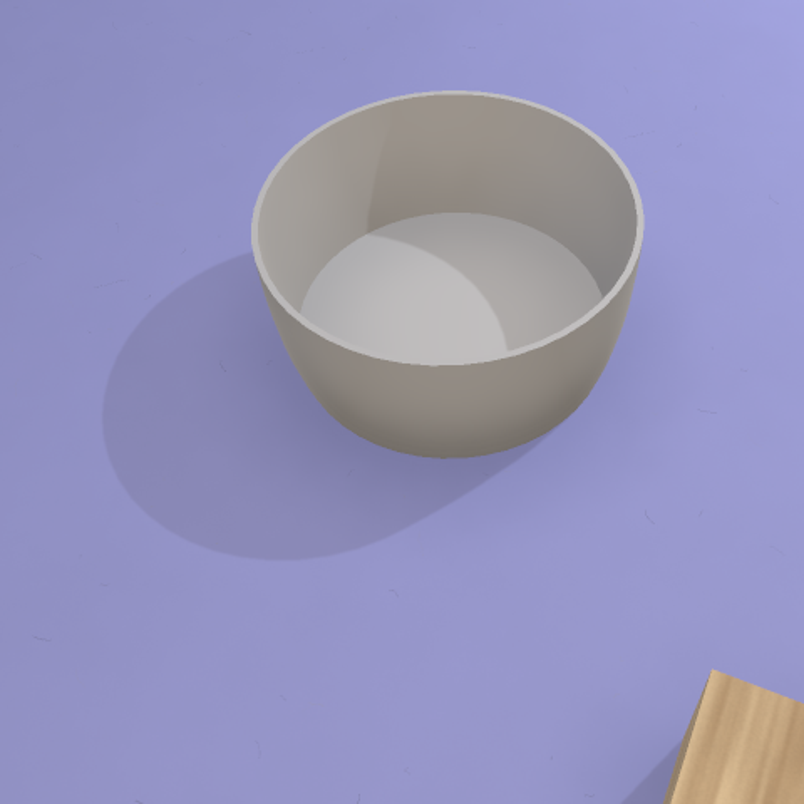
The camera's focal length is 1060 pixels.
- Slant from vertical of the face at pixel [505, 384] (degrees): 2°
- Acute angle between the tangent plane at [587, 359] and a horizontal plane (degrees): 86°
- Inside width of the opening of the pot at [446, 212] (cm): 12.6 centimetres
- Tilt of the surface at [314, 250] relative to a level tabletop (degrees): 80°
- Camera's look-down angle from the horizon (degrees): 53°
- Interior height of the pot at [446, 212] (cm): 5.4 centimetres
